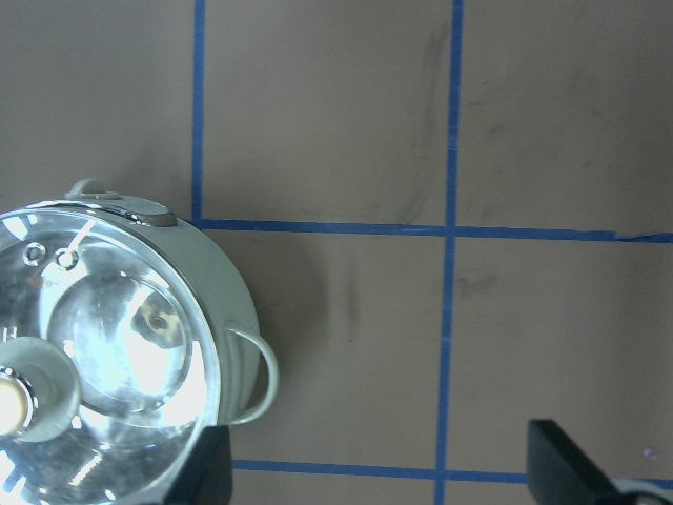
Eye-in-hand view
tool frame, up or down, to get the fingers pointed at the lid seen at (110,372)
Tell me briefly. You'd move down.
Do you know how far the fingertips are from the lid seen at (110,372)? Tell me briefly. I estimate 33.7 centimeters.
